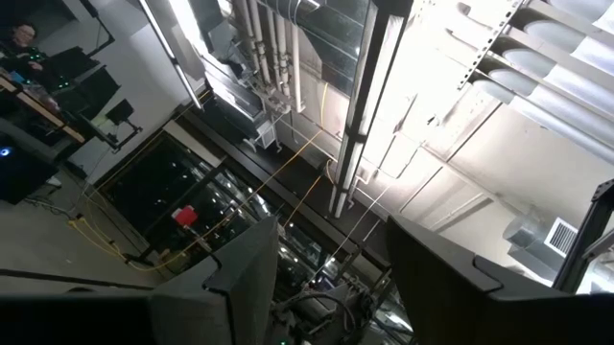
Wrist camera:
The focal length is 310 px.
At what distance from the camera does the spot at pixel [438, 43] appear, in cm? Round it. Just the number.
173

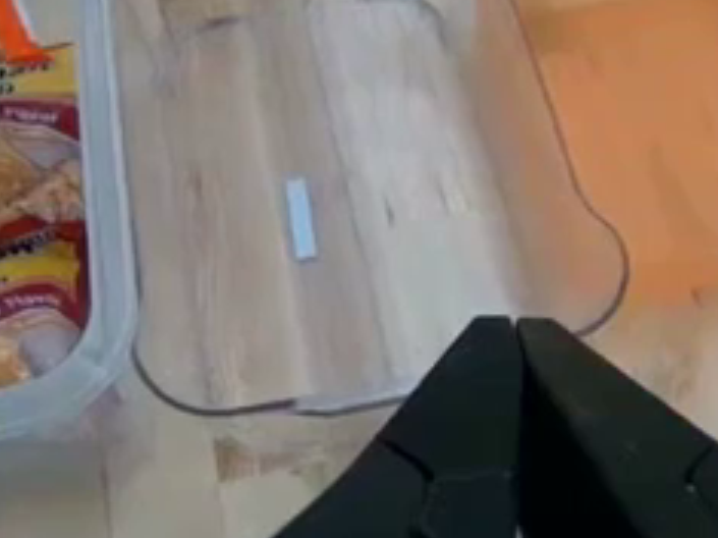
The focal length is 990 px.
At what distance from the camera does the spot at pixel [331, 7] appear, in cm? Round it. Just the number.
52

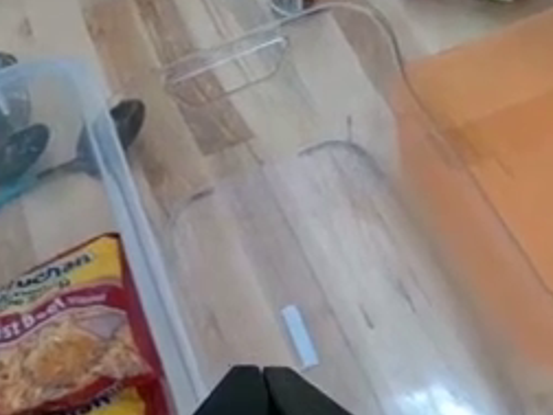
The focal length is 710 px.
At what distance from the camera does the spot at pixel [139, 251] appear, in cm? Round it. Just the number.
30

